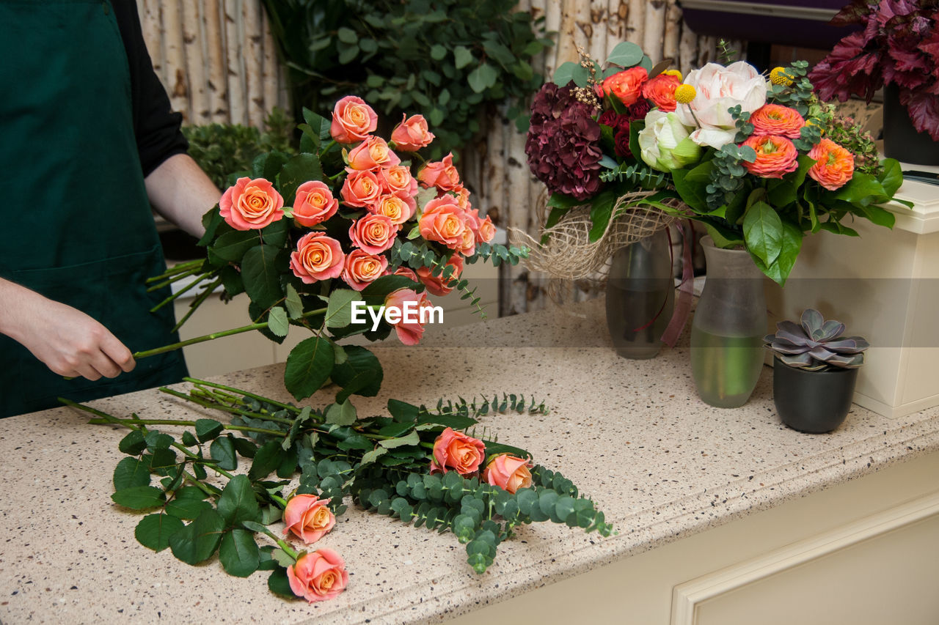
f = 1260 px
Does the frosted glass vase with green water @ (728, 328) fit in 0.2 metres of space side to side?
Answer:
Yep
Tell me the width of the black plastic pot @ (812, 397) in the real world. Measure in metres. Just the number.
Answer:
0.10
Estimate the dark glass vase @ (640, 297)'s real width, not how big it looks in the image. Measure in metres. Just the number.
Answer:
0.10
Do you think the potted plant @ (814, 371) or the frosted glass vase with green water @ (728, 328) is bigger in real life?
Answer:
frosted glass vase with green water
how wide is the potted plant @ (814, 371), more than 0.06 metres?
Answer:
Yep
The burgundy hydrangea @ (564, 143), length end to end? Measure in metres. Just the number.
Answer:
0.16
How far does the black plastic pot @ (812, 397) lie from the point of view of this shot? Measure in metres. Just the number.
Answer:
1.56
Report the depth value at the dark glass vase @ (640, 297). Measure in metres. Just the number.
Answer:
1.77
